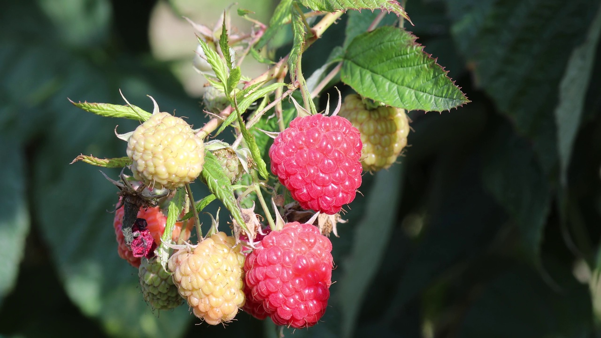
To grasp the yellow unripe raspberry at (211, 278), what opening width is needed?
Answer: Around 0.6 in, I'd say.
To grasp the serrated green leaf at (398, 72), what opening width is needed?
Answer: Around 0.6 in, I'd say.
To grasp the red ripe raspberry at (291, 275), what opening width is needed?
Answer: Around 0.7 in, I'd say.
Tell me the distance between the camera and the red ripe raspberry at (291, 275).
Answer: The red ripe raspberry at (291, 275) sits about 7.1 in away.
From this vantage point, how far off is the yellow unripe raspberry at (211, 278)?
Answer: The camera is 6.9 in from the yellow unripe raspberry at (211, 278).
